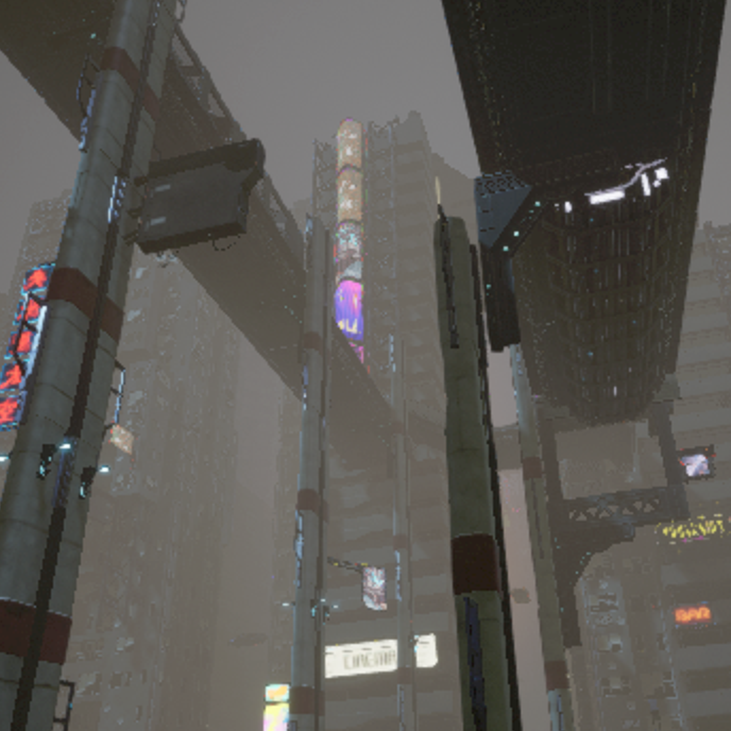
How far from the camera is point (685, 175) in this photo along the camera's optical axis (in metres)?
18.3

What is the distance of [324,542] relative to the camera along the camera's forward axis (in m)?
32.3

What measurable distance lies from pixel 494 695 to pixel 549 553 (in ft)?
57.1

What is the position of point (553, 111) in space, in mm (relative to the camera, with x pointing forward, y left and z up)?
(16710, -4515, 5853)

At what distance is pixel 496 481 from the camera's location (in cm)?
1383

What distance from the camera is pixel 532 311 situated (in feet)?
75.8

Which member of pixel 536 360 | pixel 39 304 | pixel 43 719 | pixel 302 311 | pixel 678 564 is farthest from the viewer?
pixel 678 564

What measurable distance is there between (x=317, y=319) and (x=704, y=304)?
36059 millimetres

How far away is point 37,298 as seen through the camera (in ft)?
62.7

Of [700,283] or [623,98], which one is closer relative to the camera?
[623,98]

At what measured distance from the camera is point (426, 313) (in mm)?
67190

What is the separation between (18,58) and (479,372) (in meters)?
24.3

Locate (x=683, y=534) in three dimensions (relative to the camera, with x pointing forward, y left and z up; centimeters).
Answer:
(4556, -2315, -1216)

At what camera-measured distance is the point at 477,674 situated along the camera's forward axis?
10705 mm

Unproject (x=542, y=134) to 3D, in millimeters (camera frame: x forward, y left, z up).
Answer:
(17226, -4408, 5491)

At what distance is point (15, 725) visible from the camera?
14464mm

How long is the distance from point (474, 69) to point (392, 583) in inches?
1735

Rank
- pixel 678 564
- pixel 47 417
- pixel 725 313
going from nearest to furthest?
pixel 47 417 < pixel 678 564 < pixel 725 313

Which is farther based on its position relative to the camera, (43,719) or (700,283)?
(700,283)

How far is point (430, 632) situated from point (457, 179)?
52064 millimetres

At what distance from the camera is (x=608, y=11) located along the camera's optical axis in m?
14.8

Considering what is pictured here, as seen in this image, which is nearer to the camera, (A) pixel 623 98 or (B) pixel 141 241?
(A) pixel 623 98

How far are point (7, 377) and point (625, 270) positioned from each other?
16858mm
